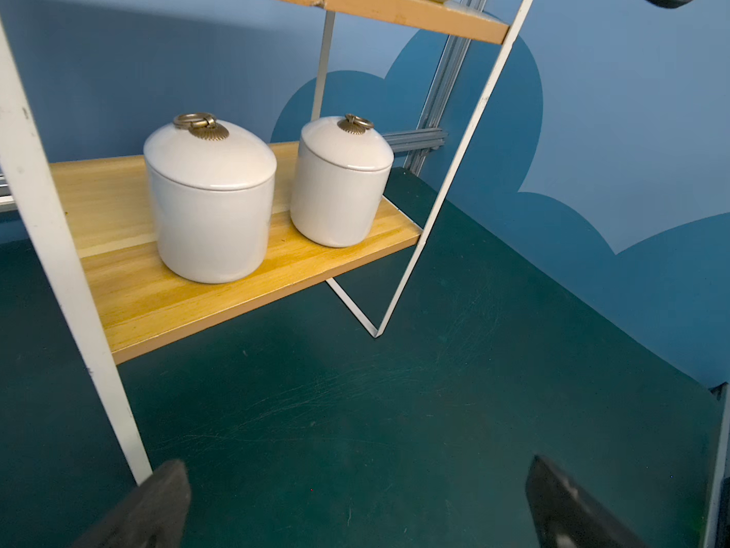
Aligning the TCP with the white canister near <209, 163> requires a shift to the left.
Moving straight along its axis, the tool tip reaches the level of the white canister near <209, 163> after 13 cm.
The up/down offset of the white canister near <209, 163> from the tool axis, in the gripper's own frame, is 5 cm up.
